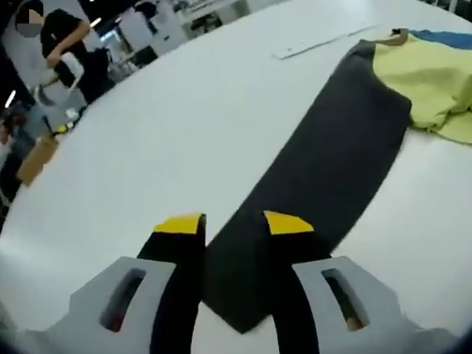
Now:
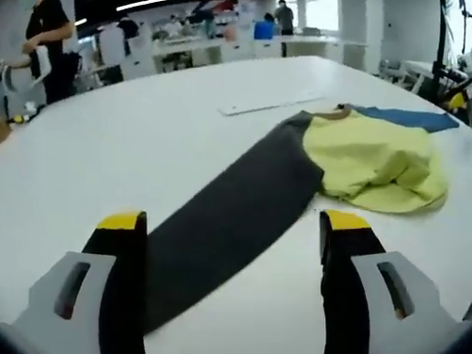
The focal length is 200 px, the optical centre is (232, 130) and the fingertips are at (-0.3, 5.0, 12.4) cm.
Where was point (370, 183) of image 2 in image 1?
[450, 111]
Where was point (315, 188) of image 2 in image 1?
[404, 121]
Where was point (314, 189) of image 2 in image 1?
[403, 122]
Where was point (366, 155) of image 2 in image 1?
[439, 81]
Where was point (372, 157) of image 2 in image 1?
[446, 83]
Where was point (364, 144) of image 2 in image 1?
[434, 69]
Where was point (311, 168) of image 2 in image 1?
[396, 98]
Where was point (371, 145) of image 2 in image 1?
[442, 69]
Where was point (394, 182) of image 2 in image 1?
[469, 110]
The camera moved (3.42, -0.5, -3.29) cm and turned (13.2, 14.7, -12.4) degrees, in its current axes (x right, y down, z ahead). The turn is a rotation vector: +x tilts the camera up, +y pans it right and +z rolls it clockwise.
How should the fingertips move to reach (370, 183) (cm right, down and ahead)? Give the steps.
Same point in image 1: (450, 111)
Lens distortion: too large to triangulate
Depth by eye ≈ 22.0 cm
Right of the camera ≈ 19.1 cm
Down from the camera ≈ 7.2 cm
Offset = (right, down, depth) − fingertips = (19.1, 7.2, 22.0) − (-0.3, 5.0, 12.4) = (19.4, 2.2, 9.6) cm
Between the fingers? no
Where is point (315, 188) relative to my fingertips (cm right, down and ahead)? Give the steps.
Same point in image 1: (404, 121)
Lens distortion: too large to triangulate
Depth by eye ≈ 23.2 cm
Right of the camera ≈ 10.6 cm
Down from the camera ≈ 7.4 cm
Offset = (right, down, depth) − fingertips = (10.6, 7.4, 23.2) − (-0.3, 5.0, 12.4) = (10.9, 2.4, 10.8) cm
Between the fingers? no
